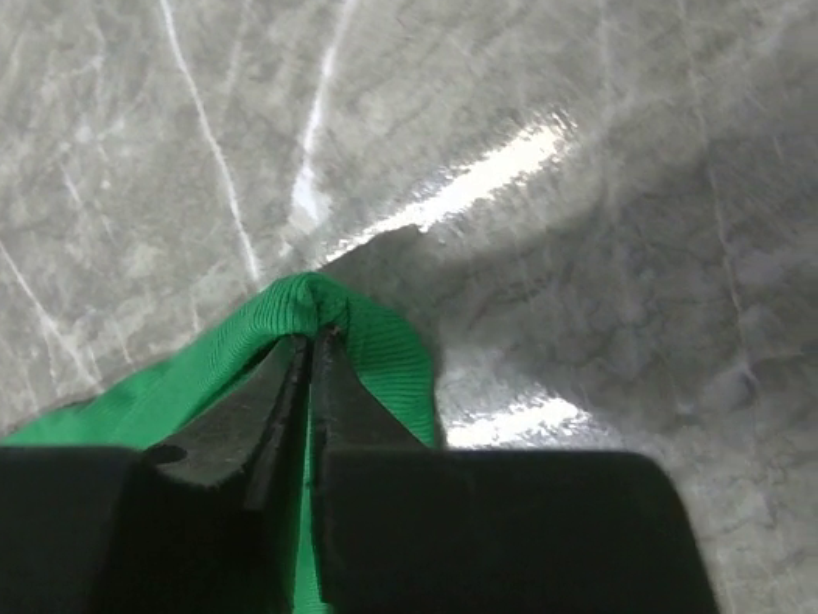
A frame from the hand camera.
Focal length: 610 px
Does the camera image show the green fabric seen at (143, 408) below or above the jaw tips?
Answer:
below
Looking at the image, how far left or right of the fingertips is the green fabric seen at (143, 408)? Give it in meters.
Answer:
left: 0.066 m
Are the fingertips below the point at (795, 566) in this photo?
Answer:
no
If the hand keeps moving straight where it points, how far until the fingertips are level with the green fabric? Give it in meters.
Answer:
0.024 m
